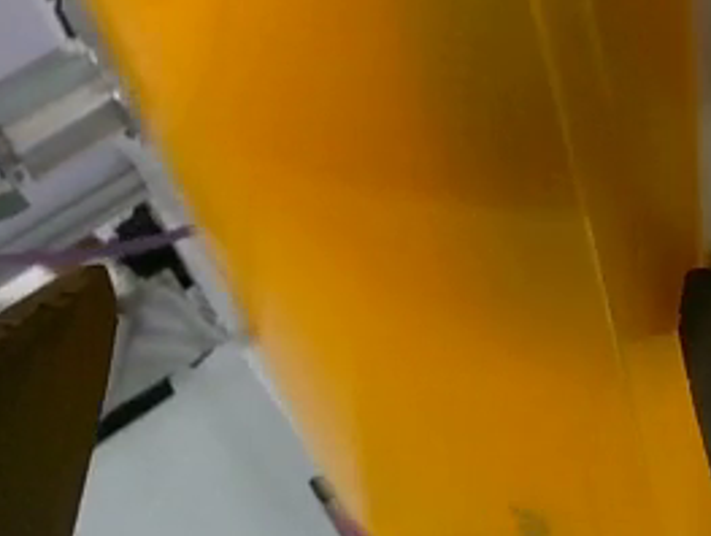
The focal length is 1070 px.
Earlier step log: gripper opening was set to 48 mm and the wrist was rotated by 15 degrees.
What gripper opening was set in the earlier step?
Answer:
48 mm
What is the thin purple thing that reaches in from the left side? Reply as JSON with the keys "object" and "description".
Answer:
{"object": "unclear, possibly a cord or strap", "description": "a thin purple strip running in from the left edge"}
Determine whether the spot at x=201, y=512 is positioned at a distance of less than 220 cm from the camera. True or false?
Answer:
False.
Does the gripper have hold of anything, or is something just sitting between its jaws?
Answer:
Something is between the jaws; grip unclear
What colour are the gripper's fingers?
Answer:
The gripper's fingers are a dark brown to black colour.
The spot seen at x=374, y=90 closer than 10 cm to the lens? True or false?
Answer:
False.
